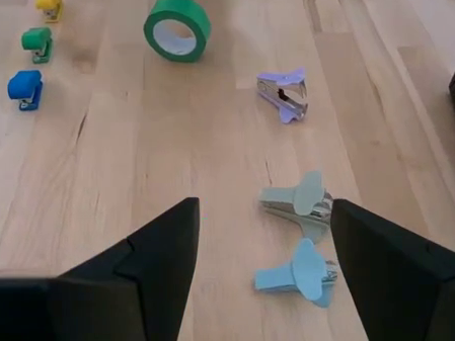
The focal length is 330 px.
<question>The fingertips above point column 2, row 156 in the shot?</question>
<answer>no</answer>
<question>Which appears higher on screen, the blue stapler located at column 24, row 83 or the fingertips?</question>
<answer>the blue stapler located at column 24, row 83</answer>
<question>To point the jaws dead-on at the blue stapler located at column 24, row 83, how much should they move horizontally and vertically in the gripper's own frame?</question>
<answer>left by 20.2 centimetres, then up by 1.6 centimetres</answer>
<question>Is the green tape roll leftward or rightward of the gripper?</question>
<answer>left</answer>
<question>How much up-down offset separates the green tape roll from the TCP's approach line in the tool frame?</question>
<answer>up by 8.0 centimetres</answer>
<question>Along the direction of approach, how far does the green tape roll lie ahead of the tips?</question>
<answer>23.1 centimetres</answer>
